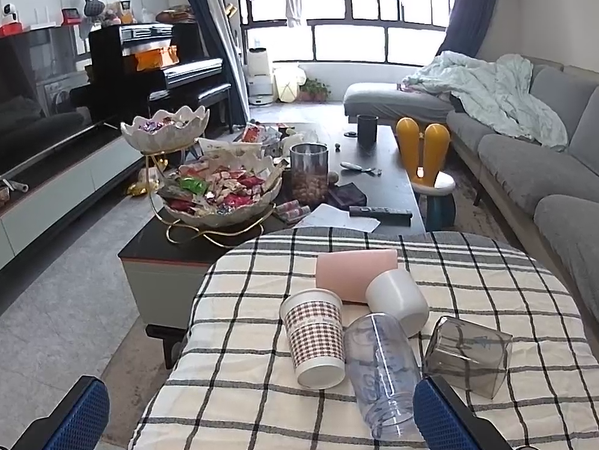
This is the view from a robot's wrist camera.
Suppose a cable pulls the pink cup located at [355, 271] and the jar located at [308, 173] toward the lens at the same speed. Does the pink cup located at [355, 271] arrive first? -> yes
If the white cup located at [399, 299] stays put and the jar located at [308, 173] is nudged so they touch, which way is the jar located at [308, 173] nudged, left or right, as the camera sees it? -> right
Is the list [the white cup located at [399, 299], the jar located at [308, 173]] already sorted by image x from smallest to largest, with x growing rightward? -> no
First claim: the jar located at [308, 173] is not nearer the camera than the checked paper cup located at [315, 338]. Second claim: the checked paper cup located at [315, 338] is not nearer the camera than the jar located at [308, 173]. Which is mistaken, the second claim or the first claim? -> the second claim
